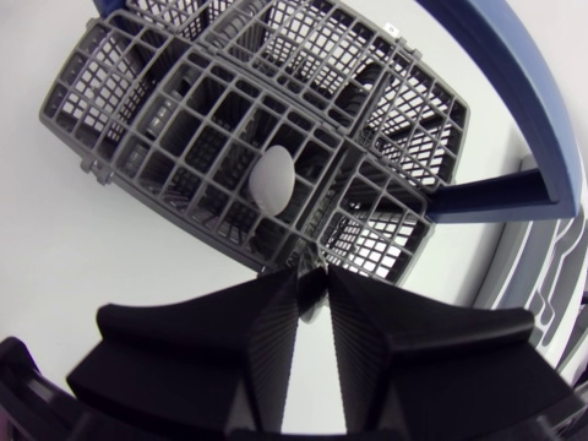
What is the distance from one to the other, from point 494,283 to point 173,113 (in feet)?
1.197

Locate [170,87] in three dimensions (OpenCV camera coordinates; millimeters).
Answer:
(-59, -61, 111)

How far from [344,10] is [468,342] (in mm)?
164

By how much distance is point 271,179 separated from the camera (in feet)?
0.316

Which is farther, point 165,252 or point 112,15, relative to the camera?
point 165,252

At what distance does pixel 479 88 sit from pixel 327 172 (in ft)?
1.070

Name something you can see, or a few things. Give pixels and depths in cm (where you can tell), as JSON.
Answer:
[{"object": "thin metal handle", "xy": [308, 272]}, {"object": "spoon", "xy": [272, 180], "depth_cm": 9.7}]

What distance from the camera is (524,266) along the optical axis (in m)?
0.297

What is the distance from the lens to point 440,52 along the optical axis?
0.891 feet

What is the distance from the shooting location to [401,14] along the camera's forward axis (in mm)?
258

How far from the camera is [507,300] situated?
11.80 inches

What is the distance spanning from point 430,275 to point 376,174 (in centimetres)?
20.2

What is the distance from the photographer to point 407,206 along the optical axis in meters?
0.137

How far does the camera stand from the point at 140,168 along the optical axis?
0.108 meters

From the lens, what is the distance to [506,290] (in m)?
0.308

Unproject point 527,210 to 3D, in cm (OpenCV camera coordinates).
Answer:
(8.0, -0.2, 7.1)

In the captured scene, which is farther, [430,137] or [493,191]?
[430,137]

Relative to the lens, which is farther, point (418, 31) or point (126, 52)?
point (418, 31)
